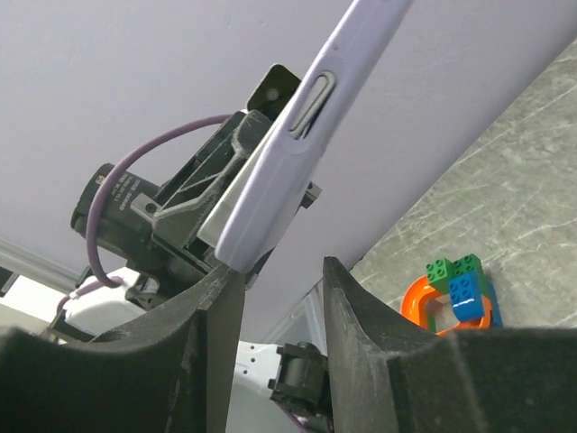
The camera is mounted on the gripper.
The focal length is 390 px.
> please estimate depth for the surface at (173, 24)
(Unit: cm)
Its depth is about 60.4cm.
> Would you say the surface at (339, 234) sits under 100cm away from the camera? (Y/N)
Y
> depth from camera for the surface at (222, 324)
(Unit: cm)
Roughly 10.5cm.
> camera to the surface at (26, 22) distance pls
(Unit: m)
About 0.584m from the camera.
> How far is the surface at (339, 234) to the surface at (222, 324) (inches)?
Around 28.3in.
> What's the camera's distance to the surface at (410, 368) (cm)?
Around 4.2cm.
